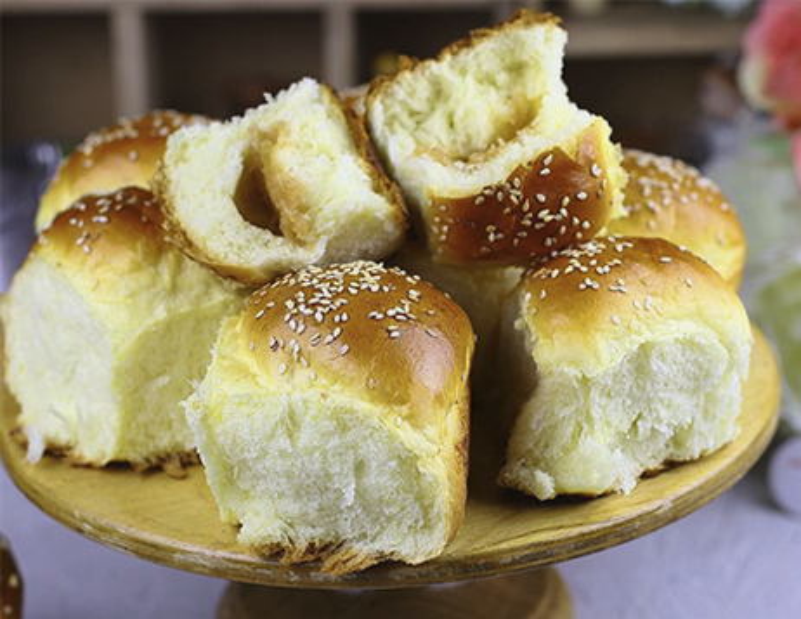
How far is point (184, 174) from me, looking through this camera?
Somewhere near 45.5 cm.
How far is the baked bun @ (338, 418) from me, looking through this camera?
Somewhere near 40.3 cm.
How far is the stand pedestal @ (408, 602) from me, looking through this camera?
Somewhere near 50.0 cm.
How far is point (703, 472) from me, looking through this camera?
Somewhere near 44.8 cm.
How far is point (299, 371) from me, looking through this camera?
Somewhere near 41.0 cm.
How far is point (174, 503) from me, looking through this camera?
Somewhere near 44.2 cm.
